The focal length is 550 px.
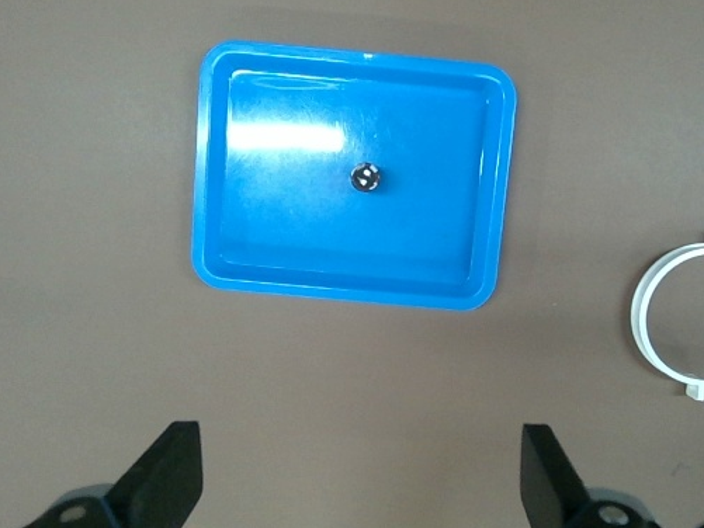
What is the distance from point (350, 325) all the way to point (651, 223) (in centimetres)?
36.4

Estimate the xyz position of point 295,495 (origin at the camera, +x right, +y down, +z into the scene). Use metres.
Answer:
(-0.067, 0.280, 0.673)

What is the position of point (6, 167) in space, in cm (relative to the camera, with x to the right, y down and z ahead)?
(-38.5, -10.8, 63.3)

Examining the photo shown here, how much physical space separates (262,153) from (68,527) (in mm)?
535

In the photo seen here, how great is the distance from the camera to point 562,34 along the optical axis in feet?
1.87

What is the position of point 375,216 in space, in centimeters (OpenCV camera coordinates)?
(2.8, -5.3, 61.4)

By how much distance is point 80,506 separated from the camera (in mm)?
113

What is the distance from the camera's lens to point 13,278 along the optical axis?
0.65 meters

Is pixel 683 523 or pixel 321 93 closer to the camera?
pixel 321 93

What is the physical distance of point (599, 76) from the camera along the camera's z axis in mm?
574

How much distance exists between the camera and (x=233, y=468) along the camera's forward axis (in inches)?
26.47

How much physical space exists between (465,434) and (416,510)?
4.49 inches

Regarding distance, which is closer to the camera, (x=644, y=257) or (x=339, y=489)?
(x=644, y=257)

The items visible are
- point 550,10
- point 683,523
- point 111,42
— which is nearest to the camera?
point 550,10

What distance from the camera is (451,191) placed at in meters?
0.60

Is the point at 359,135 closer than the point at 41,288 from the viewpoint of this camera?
Yes

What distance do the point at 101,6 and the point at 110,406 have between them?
1.487 feet

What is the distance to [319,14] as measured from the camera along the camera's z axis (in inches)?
23.04

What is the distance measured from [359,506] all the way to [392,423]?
4.50 inches

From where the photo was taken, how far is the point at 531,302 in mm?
618

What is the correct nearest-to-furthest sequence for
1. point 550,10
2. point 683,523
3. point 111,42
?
point 550,10
point 111,42
point 683,523

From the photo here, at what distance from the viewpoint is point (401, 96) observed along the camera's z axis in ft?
1.94

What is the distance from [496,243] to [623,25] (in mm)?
277
